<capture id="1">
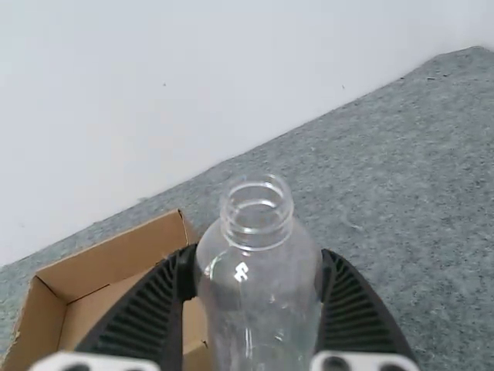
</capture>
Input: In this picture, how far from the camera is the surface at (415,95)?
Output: Around 0.503 m
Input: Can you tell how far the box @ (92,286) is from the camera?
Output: Around 0.363 m
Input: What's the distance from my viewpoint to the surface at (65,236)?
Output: Around 0.478 m
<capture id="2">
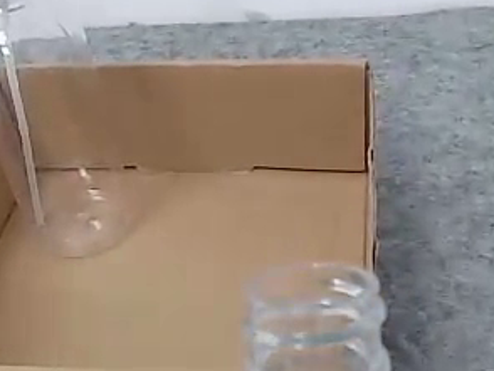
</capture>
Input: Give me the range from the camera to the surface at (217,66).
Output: Around 0.309 m
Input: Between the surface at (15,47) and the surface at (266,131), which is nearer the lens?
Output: The surface at (15,47)
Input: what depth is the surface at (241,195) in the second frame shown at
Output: Around 0.331 m
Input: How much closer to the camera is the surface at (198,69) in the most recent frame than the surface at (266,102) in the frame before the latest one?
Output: 0.180 m
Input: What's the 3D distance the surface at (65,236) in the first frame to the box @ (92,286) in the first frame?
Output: Around 0.150 m
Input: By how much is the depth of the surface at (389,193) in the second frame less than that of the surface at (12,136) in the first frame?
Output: 0.069 m
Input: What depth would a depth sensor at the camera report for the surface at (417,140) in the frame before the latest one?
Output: Around 0.421 m
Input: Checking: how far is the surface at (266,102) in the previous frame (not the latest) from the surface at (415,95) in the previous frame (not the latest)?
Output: Around 0.217 m
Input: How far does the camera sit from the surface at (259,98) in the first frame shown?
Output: Around 0.485 m
